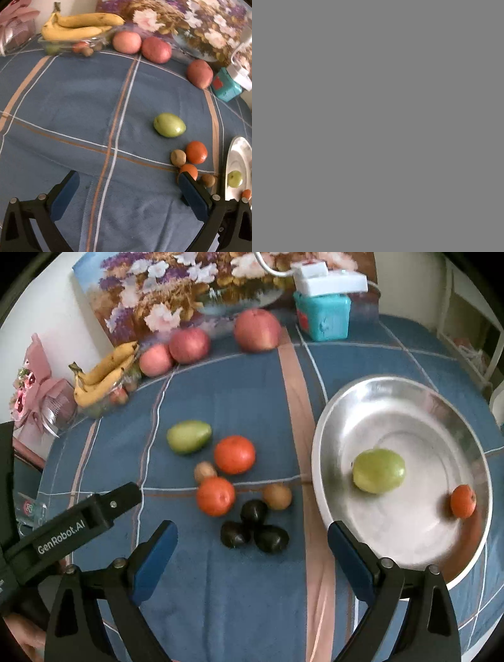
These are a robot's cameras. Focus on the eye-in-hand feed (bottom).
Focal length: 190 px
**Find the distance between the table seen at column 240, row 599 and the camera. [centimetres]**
The camera is 14.8 cm from the table seen at column 240, row 599.

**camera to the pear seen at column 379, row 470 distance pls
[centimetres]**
It's about 13.3 cm away.

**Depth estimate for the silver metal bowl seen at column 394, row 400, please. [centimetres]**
17.6 cm or so.

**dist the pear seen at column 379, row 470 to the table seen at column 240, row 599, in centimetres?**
Roughly 16.6 cm.

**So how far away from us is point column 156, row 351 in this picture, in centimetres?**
28.8 cm, roughly.

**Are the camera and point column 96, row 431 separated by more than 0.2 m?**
Yes.

